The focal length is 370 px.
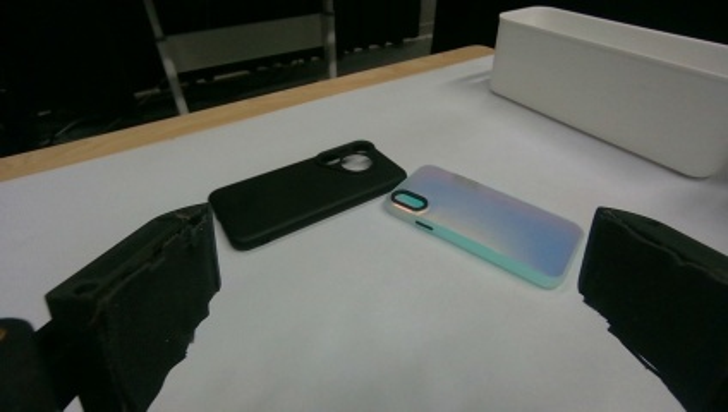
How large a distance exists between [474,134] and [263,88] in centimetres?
184.8

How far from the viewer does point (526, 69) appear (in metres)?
0.44

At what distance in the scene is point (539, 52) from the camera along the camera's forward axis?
16.58 inches

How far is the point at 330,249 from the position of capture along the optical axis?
0.28 metres

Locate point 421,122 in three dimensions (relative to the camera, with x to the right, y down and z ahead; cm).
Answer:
(6.7, -9.8, 43.6)

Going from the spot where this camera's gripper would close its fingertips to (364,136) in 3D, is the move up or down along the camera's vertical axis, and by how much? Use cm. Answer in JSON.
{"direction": "up", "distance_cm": 8.4}

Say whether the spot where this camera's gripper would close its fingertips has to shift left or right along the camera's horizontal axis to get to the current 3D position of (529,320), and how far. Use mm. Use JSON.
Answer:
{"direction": "right", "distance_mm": 95}

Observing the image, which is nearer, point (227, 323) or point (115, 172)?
point (227, 323)

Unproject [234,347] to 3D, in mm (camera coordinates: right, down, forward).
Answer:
(-76, 83, 218)

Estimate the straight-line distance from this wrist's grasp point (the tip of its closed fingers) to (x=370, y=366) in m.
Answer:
0.13

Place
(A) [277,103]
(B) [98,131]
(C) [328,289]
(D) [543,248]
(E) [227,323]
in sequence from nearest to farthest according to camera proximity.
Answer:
1. (E) [227,323]
2. (C) [328,289]
3. (D) [543,248]
4. (A) [277,103]
5. (B) [98,131]

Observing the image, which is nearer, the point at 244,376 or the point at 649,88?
the point at 244,376

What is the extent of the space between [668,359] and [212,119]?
1.633ft

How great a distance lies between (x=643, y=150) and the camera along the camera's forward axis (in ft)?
1.23

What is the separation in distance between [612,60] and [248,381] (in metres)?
0.42

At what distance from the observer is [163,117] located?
1.74 meters

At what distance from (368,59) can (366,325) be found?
7.995ft

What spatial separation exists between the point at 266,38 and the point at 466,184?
64.97 inches

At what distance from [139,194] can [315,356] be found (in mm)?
225

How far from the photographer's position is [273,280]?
0.842ft

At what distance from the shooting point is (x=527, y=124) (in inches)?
17.17

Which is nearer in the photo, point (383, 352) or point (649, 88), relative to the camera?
point (383, 352)

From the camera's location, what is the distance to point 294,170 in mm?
340

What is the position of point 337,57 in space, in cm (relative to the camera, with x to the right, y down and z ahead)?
(-17.4, -97.1, 242.3)

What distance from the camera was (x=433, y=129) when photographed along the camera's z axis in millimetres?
422

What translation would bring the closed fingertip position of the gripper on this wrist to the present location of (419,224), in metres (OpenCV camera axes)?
(0.035, 0.006, 0.184)

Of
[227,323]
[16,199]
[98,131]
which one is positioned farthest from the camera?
[98,131]
